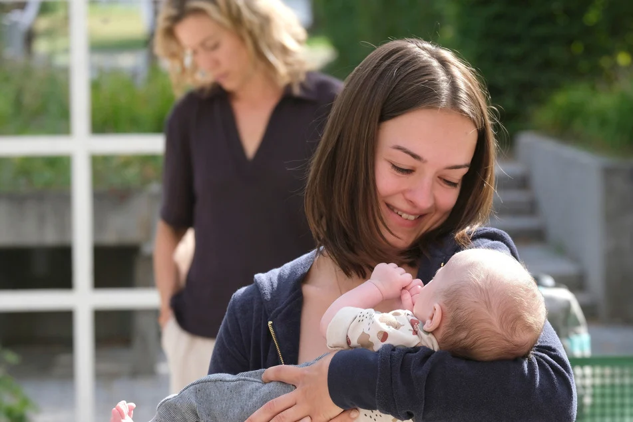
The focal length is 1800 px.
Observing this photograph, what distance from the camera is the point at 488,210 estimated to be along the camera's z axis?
12.2ft

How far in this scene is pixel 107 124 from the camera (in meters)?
10.3

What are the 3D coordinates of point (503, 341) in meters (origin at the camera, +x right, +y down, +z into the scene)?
(0.32, 0.22, 3.07)

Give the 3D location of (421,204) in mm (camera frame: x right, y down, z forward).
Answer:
(200, -12, 3450)

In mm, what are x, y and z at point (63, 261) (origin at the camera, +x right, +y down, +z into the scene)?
(-1500, 298, 10675)

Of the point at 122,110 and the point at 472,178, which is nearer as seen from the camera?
the point at 472,178

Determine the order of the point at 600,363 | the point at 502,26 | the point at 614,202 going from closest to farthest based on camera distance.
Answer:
the point at 600,363, the point at 614,202, the point at 502,26

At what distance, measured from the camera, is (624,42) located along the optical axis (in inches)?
757

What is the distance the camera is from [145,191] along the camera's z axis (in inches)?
383

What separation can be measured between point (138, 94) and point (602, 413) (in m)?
5.94

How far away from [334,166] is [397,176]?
0.91 feet

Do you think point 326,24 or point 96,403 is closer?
point 96,403

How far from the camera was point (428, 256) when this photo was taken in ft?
11.8

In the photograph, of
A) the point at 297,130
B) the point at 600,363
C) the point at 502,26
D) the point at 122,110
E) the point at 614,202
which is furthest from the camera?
the point at 502,26

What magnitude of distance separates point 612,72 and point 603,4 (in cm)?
81

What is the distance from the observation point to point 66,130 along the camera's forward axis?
9748 millimetres

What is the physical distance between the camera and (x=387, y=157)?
3.49 metres

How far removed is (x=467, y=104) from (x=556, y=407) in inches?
28.1

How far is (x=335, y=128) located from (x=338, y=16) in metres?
23.4

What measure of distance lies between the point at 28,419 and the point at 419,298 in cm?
535

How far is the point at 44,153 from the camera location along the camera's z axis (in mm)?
7718

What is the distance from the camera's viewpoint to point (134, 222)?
985 cm
